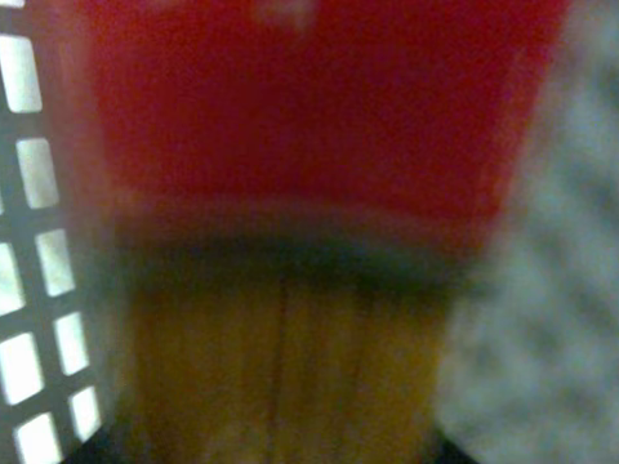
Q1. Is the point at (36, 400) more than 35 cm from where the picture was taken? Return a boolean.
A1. false

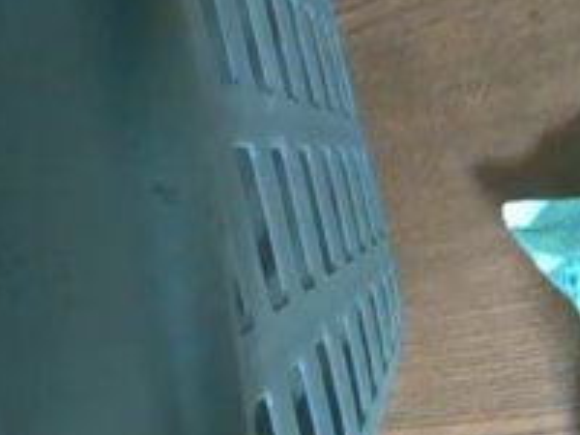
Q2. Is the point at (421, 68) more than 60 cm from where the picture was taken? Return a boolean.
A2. false

